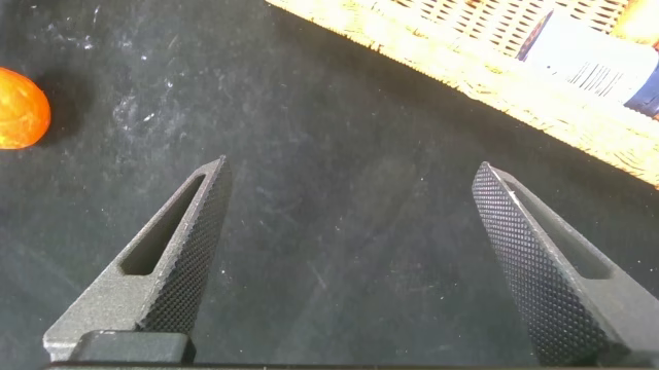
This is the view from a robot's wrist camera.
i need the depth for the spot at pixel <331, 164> ~277 mm
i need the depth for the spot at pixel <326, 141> ~278 mm
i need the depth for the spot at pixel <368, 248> ~267 mm
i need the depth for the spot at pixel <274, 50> ~291 mm
